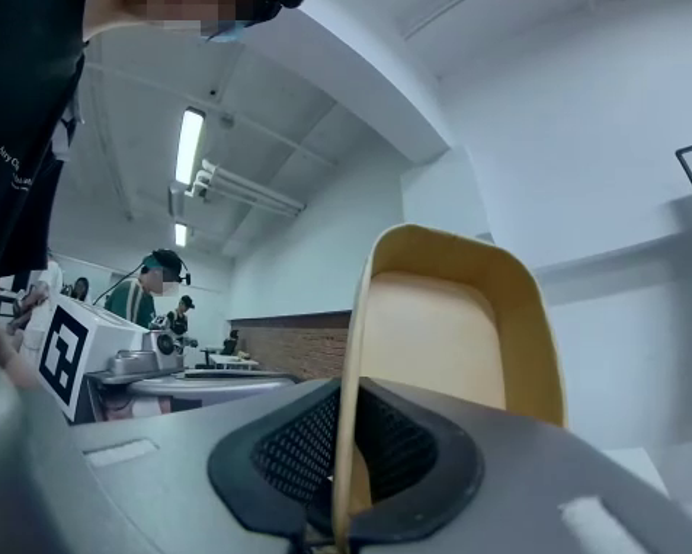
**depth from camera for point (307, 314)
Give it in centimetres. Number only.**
210.9

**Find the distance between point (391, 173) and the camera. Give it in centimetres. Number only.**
151.9

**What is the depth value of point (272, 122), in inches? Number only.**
72.8

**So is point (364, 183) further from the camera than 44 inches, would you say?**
yes

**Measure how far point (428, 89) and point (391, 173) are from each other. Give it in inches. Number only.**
24.9

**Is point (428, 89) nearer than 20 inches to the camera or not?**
no

